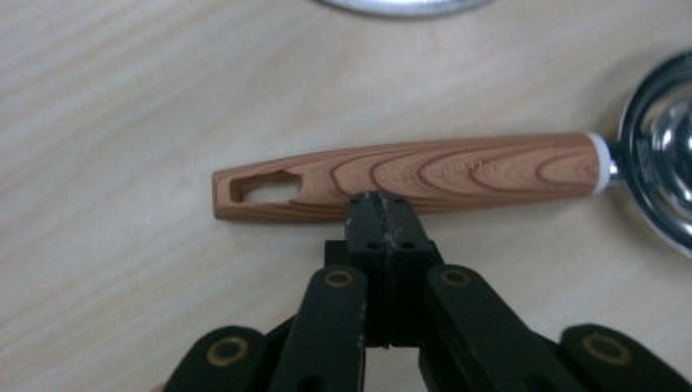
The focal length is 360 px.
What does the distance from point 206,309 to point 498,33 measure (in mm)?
147

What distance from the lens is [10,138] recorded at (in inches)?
4.79

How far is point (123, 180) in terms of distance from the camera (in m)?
0.123

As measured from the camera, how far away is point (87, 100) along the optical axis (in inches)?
4.89

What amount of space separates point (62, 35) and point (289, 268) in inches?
4.59

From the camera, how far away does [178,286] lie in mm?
121

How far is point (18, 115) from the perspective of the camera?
123 millimetres

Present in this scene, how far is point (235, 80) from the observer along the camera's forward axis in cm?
12.7

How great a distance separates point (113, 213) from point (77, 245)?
0.63 inches

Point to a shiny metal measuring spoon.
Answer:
[408,175]

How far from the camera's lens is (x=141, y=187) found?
12.3 cm

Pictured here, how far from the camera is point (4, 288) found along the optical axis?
0.118 meters

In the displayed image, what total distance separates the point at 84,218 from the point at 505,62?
6.34 inches

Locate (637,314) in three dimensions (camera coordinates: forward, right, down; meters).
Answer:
(0.133, 0.110, 0.045)

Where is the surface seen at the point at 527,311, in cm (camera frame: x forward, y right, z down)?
(12.6, 6.5, 4.1)
